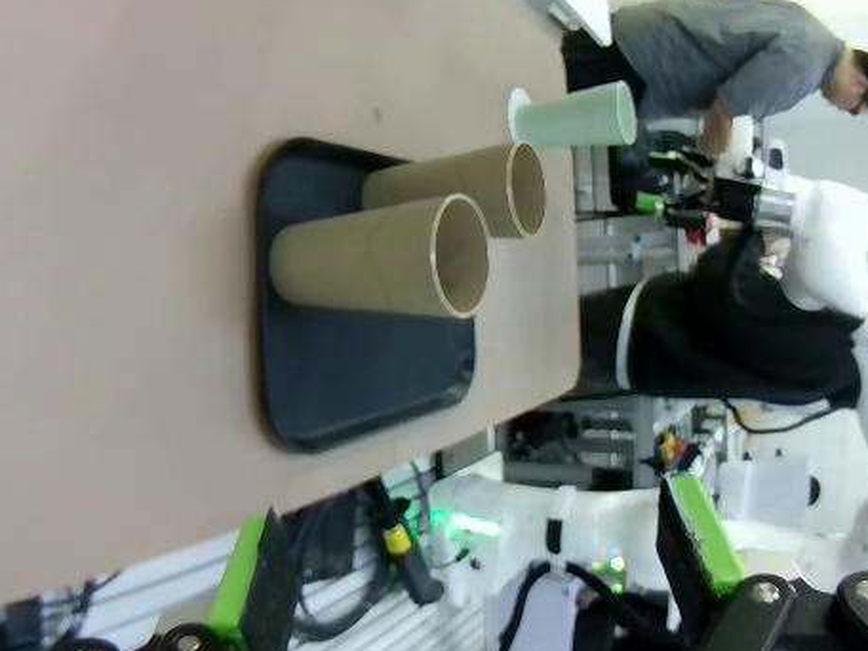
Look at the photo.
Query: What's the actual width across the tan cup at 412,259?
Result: 71 millimeters.
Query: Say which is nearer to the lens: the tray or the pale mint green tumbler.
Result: The tray.
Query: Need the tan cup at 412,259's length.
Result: 169 millimeters.
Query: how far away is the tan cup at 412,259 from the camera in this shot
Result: 455 millimeters.
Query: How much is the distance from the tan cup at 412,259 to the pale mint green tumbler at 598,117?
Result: 531 millimeters.
